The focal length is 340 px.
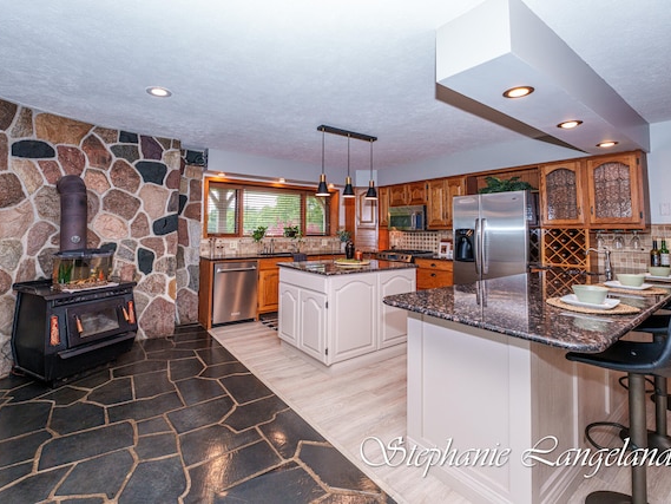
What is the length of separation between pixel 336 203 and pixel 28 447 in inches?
204

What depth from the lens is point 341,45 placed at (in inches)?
80.9

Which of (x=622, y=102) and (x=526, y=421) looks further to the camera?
(x=622, y=102)

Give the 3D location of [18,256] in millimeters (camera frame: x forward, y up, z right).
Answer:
(2963, -43, -2876)

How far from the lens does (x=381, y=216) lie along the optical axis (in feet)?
19.7

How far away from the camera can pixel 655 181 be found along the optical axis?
3577mm

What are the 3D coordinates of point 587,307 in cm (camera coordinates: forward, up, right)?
(157, -25, 113)

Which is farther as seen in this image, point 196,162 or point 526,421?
point 196,162

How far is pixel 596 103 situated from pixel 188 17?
8.58ft

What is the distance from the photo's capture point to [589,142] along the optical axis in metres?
3.08

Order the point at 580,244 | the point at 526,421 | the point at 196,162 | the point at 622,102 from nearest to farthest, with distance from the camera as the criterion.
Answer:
1. the point at 526,421
2. the point at 622,102
3. the point at 580,244
4. the point at 196,162

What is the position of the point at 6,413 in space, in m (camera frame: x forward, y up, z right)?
(2.26, -1.12, -2.28)

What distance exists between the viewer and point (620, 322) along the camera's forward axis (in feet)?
4.43

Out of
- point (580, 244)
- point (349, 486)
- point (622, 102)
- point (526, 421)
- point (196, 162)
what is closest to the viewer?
point (526, 421)

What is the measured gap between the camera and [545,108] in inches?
86.5

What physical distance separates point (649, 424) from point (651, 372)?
1488 millimetres

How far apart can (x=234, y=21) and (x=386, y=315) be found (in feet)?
8.76

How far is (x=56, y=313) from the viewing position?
2.63m

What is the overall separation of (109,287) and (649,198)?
538cm

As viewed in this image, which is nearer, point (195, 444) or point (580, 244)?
point (195, 444)

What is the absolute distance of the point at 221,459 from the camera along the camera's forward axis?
1.88 metres

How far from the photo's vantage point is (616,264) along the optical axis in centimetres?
384

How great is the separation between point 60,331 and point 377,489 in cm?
264
